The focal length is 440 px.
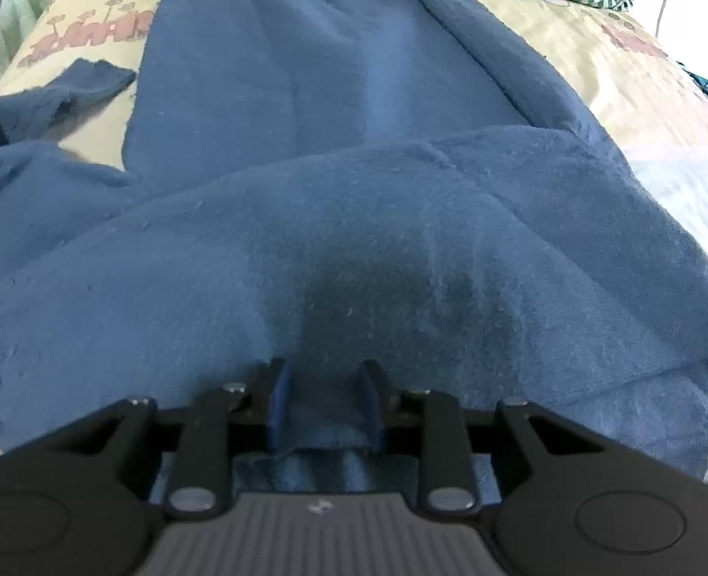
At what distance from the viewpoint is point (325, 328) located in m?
0.172

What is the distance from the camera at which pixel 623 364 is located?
18.2 cm

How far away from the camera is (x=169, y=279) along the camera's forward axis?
165mm

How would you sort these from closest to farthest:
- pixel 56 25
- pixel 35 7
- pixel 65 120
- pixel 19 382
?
pixel 19 382
pixel 65 120
pixel 56 25
pixel 35 7

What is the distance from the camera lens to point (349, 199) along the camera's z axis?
0.196 metres

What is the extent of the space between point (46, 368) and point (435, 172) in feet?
0.658

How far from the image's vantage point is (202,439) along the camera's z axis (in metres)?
0.078

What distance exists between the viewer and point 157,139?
219 millimetres

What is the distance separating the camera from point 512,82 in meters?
0.268

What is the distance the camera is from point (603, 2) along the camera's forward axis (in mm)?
435

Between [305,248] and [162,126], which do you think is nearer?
[305,248]

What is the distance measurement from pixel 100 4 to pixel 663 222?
48.7cm

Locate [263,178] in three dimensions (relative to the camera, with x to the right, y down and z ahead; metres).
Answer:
(-0.041, -0.050, 0.194)

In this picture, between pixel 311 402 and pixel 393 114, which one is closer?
pixel 311 402

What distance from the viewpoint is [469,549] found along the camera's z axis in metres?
0.053

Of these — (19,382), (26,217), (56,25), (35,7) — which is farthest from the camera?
(35,7)

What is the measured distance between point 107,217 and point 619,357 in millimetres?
251

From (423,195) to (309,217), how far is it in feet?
0.185

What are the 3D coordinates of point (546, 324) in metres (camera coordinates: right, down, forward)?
(0.087, 0.017, 0.187)

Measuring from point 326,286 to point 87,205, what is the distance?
0.405 feet

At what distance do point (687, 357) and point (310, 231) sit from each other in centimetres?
20.7

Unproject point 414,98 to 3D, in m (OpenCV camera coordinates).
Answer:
(0.038, -0.115, 0.252)
